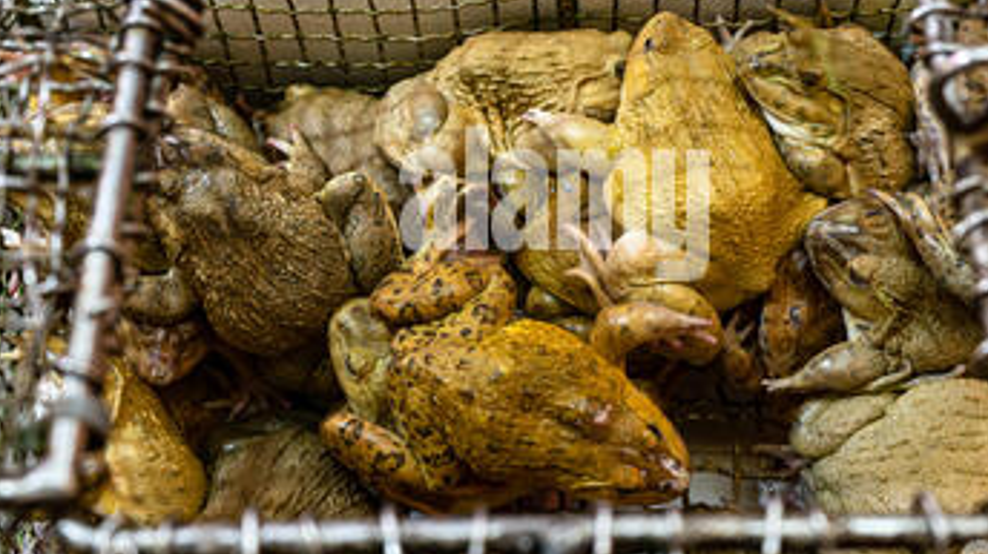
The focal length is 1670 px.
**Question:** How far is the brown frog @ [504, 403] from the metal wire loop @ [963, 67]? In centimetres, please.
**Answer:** 24.8 centimetres

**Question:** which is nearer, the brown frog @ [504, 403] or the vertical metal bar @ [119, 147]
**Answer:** The vertical metal bar

